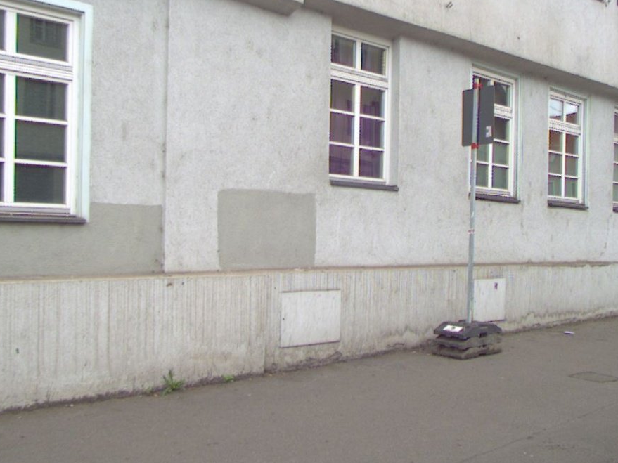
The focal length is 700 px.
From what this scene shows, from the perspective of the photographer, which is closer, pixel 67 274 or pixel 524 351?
pixel 67 274

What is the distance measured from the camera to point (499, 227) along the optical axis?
948 cm

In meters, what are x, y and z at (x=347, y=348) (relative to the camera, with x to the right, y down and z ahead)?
(0.39, 1.18, 7.32)

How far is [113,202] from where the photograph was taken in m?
5.67

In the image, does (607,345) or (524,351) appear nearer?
(524,351)

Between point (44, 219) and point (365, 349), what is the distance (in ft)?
12.1

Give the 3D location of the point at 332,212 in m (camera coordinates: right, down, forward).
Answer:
(0.24, -0.19, 7.33)

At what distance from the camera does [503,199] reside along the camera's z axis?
956 cm

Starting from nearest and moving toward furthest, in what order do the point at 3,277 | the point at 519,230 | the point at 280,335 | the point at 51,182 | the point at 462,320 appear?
the point at 3,277 < the point at 51,182 < the point at 280,335 < the point at 462,320 < the point at 519,230

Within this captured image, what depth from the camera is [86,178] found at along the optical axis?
556 cm

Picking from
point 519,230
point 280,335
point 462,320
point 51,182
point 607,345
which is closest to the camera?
point 51,182

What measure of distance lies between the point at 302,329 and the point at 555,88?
19.6ft

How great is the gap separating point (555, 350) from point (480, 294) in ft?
3.85

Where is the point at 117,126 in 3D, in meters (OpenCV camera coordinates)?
(-1.59, -0.84, 5.72)

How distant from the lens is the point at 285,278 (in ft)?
22.2

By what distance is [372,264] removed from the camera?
7.68 metres

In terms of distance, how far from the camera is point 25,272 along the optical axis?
5.20 meters

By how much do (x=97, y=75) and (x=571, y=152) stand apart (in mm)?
7825

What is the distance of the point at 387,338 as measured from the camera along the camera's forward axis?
777 cm

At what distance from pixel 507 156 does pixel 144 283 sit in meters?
5.95

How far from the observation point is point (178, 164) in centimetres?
607

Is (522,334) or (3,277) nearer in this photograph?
(3,277)

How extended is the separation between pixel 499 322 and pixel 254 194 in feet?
10.8
